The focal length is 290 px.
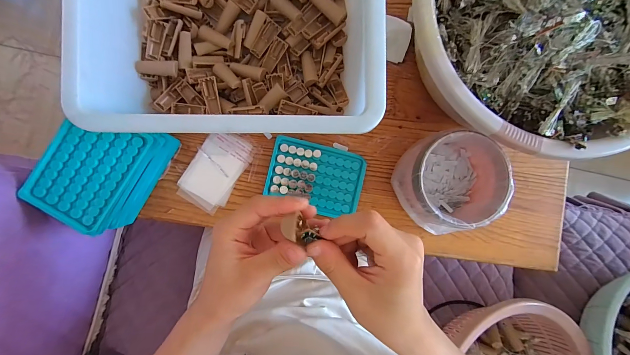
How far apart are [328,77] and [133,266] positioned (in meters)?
0.449

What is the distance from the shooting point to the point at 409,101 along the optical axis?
1.427 ft

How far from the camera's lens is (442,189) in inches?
16.41

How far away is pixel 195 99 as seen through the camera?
15.07 inches

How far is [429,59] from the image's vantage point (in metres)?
0.316

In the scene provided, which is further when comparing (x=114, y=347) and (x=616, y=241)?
(x=616, y=241)

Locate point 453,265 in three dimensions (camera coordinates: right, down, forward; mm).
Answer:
(250, 158, 526)

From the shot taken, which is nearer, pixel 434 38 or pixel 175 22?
pixel 434 38

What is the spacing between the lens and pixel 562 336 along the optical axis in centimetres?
45.5

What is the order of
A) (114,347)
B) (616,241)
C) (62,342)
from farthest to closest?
1. (616,241)
2. (114,347)
3. (62,342)

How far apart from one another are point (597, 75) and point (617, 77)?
0.036 meters

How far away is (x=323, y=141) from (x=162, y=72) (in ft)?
0.751

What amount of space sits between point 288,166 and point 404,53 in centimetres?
23.6

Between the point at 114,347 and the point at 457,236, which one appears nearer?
the point at 457,236

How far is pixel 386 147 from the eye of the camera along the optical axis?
0.428 metres

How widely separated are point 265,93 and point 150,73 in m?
0.150

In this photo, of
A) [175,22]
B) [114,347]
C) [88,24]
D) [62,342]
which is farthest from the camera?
[114,347]

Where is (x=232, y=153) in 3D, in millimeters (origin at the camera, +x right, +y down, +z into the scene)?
(-118, -35, 416)

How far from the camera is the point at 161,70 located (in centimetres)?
37.1

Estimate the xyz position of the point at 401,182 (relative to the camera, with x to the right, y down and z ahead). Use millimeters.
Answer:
(122, 7, 411)

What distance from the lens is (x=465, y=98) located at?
30.7cm

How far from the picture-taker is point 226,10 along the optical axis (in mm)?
394

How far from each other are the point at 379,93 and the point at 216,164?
0.801 feet
